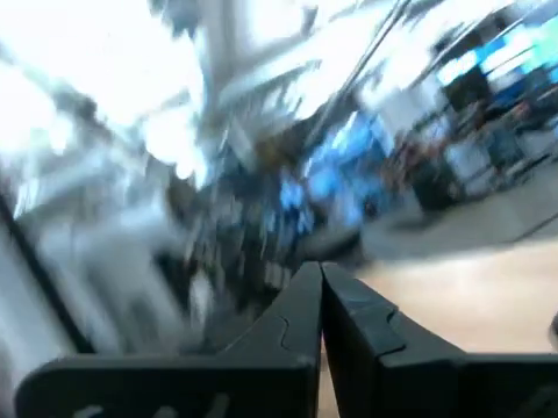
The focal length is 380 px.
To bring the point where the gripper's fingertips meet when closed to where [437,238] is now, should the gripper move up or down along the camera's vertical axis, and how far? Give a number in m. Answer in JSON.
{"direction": "down", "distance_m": 0.287}

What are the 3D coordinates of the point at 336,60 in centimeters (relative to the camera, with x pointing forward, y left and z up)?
(412.6, -63.7, 163.3)

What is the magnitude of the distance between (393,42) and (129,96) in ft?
9.25

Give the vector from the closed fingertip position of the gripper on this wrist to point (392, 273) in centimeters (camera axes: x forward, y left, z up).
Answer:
(43.6, -15.4, -7.5)

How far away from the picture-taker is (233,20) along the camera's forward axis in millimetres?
3663

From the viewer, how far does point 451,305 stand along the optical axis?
1.185 ft

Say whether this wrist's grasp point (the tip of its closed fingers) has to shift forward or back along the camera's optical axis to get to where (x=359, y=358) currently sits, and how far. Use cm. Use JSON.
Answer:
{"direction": "back", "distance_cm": 4.1}

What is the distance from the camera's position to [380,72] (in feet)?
13.56

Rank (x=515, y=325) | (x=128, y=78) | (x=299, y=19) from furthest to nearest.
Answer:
(x=299, y=19), (x=128, y=78), (x=515, y=325)

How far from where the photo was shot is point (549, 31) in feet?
12.56

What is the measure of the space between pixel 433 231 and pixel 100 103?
11.604 feet

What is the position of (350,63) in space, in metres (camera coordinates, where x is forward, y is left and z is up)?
(4.127, -0.792, 1.610)

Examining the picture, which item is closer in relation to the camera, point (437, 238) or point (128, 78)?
point (128, 78)

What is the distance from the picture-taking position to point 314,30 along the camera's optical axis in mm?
4108

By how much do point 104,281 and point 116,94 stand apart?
5.336ft

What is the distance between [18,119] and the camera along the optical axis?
3.00 m

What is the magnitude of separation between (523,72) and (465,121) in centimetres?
74.8

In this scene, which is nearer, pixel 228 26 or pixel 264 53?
pixel 228 26

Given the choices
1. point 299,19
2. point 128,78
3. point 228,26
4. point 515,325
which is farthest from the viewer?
point 299,19

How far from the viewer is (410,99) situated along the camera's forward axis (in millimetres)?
4137

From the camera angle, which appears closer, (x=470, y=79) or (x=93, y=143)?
(x=93, y=143)

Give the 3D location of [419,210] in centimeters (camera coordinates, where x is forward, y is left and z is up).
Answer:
(421.9, -159.2, -2.0)

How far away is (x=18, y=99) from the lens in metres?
2.95

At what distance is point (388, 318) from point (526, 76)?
191.18 inches

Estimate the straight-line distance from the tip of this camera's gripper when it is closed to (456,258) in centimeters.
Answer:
41.7

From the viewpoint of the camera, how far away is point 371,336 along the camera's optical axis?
2.49 inches

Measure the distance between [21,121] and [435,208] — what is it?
406.0 cm
